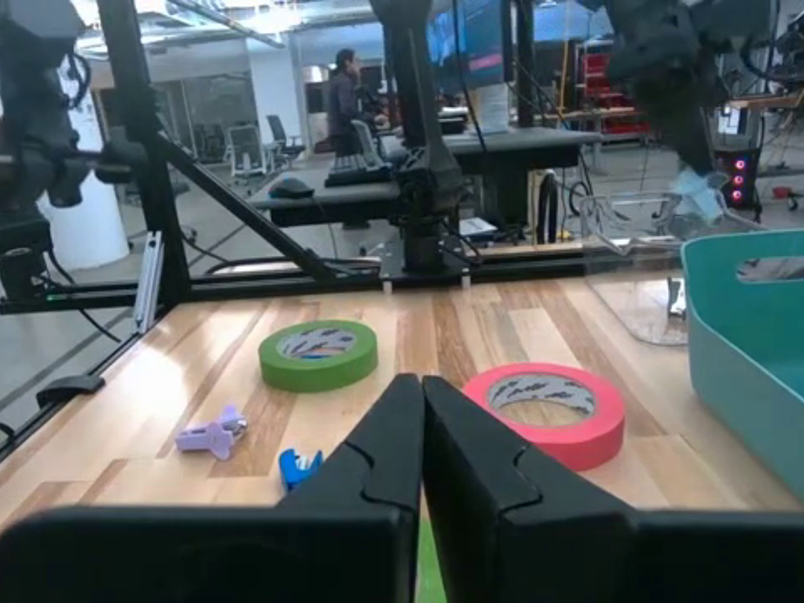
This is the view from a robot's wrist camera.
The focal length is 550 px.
<question>With the green tape roll @ 319,357 as the goal, is the required motion of the pink tape roll @ 582,444 to the left or to the right in the image?</question>
<answer>left</answer>
<question>If the gripper has to avoid the pink tape roll @ 582,444, which way should it move vertically in the image, up or down?</question>
<answer>up</answer>
